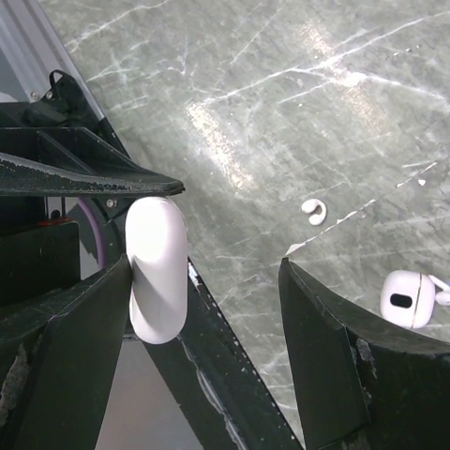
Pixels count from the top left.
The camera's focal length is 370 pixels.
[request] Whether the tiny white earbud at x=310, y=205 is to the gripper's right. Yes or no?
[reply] Yes
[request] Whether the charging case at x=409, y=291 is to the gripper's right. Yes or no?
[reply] Yes
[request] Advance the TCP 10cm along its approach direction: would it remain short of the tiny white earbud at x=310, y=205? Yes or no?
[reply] Yes
